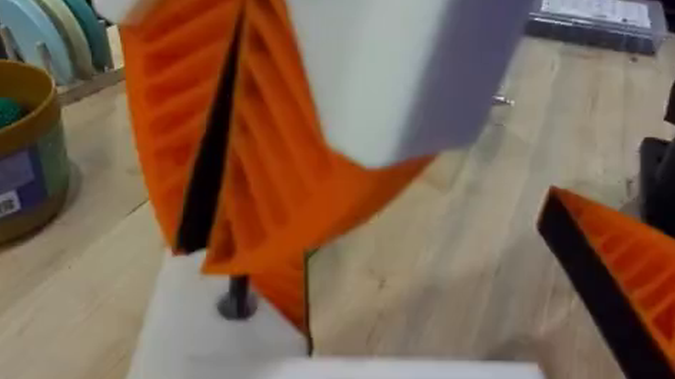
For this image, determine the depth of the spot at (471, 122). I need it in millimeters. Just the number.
102

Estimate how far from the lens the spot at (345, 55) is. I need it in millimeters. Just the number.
90

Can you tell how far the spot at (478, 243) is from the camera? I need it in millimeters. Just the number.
426

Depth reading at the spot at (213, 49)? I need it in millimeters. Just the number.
122

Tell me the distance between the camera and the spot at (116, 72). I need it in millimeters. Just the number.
606

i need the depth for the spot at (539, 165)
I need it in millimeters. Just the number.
523

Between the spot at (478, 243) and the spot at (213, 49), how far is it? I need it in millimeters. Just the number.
344

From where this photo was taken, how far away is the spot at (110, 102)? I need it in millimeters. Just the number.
575

